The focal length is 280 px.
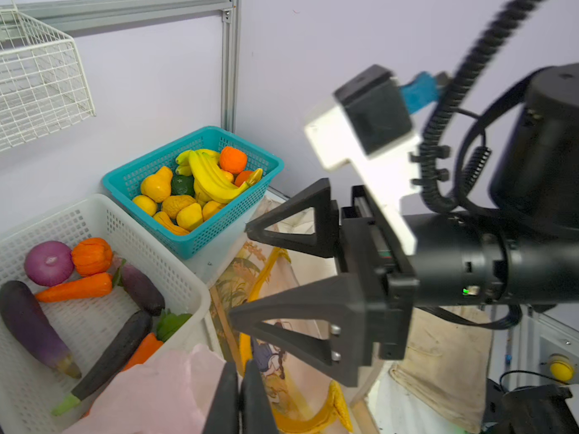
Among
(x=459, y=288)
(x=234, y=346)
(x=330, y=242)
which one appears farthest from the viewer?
(x=234, y=346)

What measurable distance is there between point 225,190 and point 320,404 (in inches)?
16.67

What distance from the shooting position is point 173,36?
55.3 cm

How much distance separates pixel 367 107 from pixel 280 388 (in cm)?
33.8

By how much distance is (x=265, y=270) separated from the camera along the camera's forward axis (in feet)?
1.188

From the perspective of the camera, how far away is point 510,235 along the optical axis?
185 mm

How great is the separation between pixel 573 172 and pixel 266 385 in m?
0.362

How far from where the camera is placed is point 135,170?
59.4 cm

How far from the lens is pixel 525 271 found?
0.591ft

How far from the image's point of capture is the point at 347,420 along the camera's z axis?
25.1 centimetres

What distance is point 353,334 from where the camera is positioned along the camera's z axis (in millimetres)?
150

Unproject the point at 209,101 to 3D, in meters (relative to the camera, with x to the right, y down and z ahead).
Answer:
(-0.217, -0.290, 0.733)

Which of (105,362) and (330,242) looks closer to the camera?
(330,242)

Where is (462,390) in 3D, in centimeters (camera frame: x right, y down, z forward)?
(26.8, 25.9, 50.5)

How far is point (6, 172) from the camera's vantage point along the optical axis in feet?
1.280

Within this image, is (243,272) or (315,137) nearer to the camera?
(315,137)

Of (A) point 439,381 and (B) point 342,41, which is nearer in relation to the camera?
(A) point 439,381

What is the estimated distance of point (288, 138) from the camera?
0.748 metres

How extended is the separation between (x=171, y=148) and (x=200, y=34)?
249 millimetres

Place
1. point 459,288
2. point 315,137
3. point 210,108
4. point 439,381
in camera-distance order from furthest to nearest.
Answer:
point 210,108 > point 439,381 > point 459,288 > point 315,137

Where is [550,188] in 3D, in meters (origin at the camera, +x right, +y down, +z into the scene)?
(0.120, -0.013, 0.156)

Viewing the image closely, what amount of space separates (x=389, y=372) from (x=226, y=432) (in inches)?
20.17

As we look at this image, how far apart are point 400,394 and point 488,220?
1.316 feet
